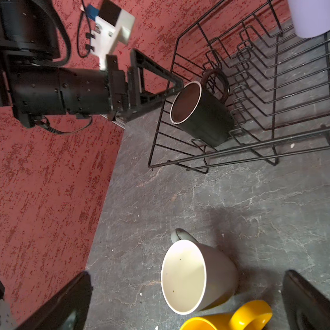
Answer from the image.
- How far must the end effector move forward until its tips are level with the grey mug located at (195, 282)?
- Around 13.2 centimeters to go.
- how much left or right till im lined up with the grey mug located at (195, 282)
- Around 2.0 centimeters to the right.
